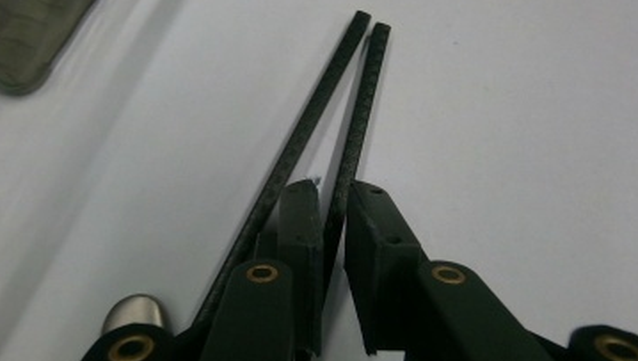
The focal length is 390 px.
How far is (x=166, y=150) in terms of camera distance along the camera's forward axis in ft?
0.415

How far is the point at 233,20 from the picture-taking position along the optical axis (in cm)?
15.0

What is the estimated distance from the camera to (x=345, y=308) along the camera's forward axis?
0.362 ft

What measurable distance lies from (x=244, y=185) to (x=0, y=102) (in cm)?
9.1

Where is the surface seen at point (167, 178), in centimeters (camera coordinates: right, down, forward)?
(-4.9, -0.1, 12.3)

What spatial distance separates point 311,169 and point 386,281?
55 millimetres

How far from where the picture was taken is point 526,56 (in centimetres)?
15.3

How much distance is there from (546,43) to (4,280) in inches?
8.08

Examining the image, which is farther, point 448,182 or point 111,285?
point 448,182

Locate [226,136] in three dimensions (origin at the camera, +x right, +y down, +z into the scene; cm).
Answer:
(-3.2, -1.5, 13.0)

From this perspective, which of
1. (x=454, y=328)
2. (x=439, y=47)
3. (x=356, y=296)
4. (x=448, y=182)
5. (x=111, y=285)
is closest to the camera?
(x=454, y=328)

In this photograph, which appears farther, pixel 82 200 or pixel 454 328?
pixel 82 200

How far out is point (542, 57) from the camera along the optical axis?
15.3 centimetres

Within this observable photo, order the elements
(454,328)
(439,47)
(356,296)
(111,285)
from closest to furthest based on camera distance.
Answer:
1. (454,328)
2. (356,296)
3. (111,285)
4. (439,47)

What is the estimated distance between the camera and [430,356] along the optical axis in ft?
0.204

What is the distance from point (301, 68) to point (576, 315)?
11.9 cm

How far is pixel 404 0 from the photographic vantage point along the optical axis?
0.160 meters

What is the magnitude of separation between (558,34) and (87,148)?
181 mm

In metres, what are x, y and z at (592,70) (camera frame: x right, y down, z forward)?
(0.104, -0.042, 0.153)

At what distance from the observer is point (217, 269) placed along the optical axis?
112 millimetres

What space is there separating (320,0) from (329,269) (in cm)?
11.1

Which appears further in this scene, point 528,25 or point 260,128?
point 528,25

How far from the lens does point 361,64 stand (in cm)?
14.6
